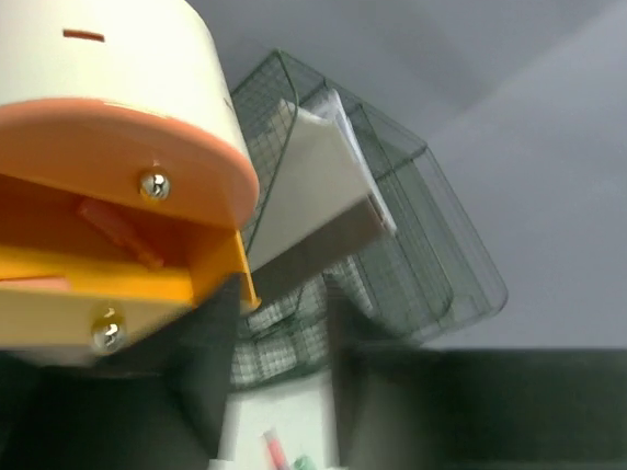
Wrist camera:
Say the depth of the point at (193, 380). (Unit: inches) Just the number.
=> 3.0
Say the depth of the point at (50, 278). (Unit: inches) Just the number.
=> 12.0
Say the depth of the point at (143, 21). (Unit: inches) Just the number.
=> 11.4
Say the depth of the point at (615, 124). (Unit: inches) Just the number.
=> 26.6
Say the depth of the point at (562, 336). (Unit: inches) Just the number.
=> 27.2
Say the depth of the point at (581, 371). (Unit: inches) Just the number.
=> 1.3
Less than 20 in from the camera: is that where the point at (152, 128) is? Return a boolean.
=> True
